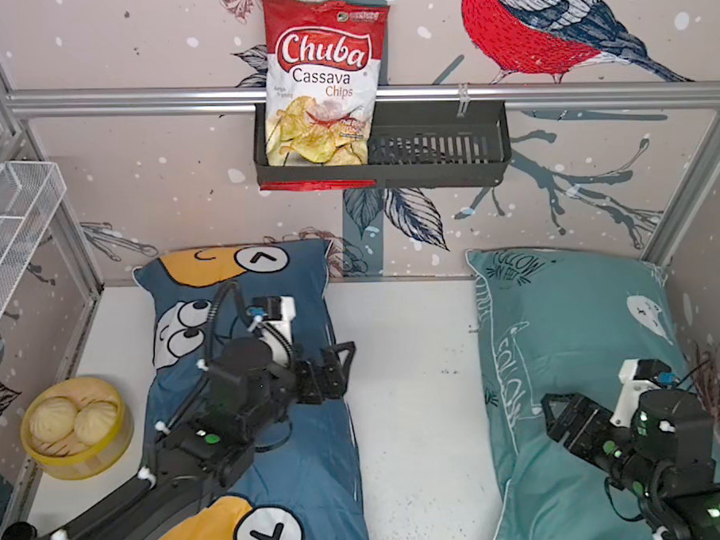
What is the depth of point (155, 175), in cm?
109.0
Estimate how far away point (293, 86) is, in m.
0.86
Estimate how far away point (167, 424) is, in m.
0.65
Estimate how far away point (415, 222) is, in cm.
118.3
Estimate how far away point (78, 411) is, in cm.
96.6
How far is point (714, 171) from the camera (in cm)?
103.7
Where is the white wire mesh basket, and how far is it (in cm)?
(9, 207), 91.9 cm
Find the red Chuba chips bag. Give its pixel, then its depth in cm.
(322, 56), 84.5 cm
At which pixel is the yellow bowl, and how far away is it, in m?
(77, 427), 0.948 m
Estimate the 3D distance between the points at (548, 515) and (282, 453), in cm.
38.6
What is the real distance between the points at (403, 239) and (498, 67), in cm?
38.1
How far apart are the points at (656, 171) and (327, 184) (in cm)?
63.6
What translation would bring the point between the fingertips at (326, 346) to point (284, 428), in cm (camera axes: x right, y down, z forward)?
-5.1, 10.0, -8.9
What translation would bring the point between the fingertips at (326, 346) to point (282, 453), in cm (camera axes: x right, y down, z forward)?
-5.4, 13.3, -8.6
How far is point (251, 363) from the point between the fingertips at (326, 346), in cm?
21.2
